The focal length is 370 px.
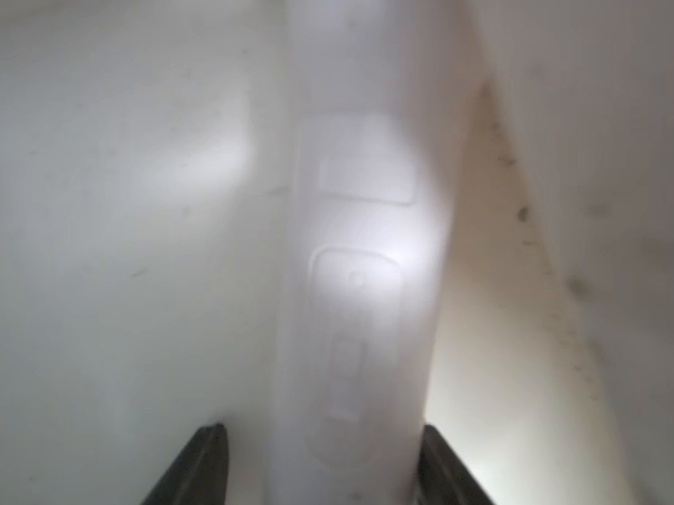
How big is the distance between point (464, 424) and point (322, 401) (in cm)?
6.3

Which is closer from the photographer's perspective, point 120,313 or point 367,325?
point 367,325

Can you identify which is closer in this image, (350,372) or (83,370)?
(350,372)

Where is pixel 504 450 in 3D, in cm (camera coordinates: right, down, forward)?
(5.1, 5.7, 12.3)

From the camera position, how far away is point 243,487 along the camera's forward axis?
0.359 ft

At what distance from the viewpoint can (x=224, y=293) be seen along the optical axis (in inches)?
4.09

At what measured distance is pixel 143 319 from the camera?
100mm

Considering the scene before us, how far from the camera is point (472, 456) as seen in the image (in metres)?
0.120

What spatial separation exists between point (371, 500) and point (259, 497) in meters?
0.048

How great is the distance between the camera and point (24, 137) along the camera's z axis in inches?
3.49

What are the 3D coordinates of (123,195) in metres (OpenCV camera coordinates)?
(-0.057, -0.014, 0.095)

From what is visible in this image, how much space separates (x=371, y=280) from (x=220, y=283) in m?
0.049

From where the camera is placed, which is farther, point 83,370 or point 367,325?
point 83,370

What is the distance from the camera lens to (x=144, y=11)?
0.302 feet

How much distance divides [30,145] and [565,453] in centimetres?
17.9

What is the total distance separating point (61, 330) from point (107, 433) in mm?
29

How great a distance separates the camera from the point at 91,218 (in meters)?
0.094

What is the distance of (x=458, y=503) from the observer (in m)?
0.073

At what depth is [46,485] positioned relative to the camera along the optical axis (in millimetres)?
97

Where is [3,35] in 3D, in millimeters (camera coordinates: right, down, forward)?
(-85, -52, 86)

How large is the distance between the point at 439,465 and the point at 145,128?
0.103 meters
